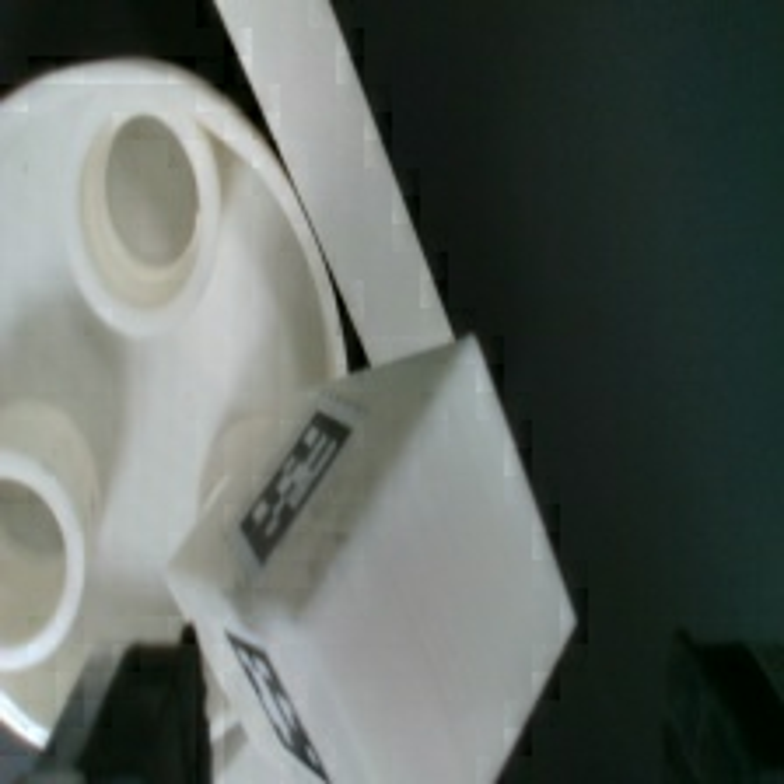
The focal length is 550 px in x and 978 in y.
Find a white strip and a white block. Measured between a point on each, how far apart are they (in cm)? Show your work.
White strip: at (323, 159), depth ≈ 12.8 cm
White block: at (404, 561), depth ≈ 7.7 cm
Offset in the image plane ≈ 4.7 cm
Depth offset = 12.8 − 7.7 = 5.1 cm
Total distance = √(offset in the image plane² + depth offset²) = √(4.7² + 5.1²) = 6.9 cm
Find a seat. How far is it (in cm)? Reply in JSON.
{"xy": [89, 334], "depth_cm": 14.4}
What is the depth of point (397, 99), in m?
0.159
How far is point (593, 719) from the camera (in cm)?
22.4
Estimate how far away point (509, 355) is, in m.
0.184
